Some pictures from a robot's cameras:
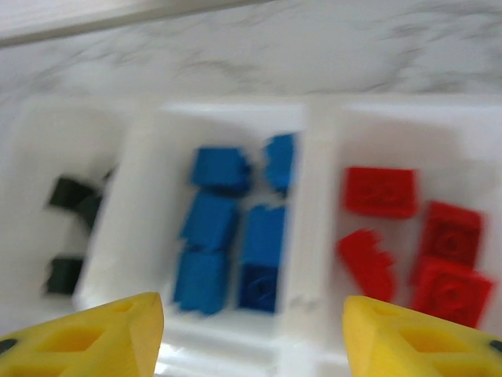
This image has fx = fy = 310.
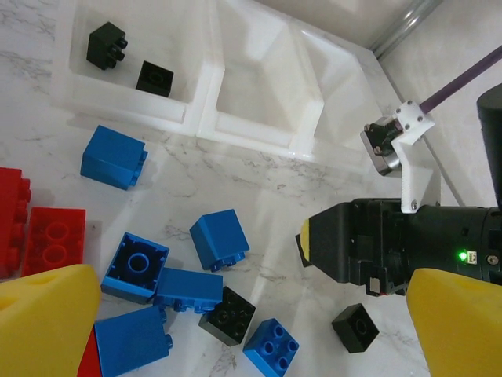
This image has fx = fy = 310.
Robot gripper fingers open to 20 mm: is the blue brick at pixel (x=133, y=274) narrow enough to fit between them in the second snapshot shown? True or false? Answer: false
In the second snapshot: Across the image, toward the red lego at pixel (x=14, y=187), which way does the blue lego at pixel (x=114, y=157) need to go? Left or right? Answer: left
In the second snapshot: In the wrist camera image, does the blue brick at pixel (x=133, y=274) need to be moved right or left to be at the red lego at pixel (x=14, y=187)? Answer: left
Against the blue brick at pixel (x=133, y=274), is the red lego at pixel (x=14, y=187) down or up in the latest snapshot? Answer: up
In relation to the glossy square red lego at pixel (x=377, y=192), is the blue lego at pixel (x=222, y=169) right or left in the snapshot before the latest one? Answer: left
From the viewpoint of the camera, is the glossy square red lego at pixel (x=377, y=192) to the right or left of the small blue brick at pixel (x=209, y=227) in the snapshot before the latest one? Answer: right
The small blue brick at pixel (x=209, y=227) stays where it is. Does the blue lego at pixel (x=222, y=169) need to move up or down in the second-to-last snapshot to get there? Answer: down
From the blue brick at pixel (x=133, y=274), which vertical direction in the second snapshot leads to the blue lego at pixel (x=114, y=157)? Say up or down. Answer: up
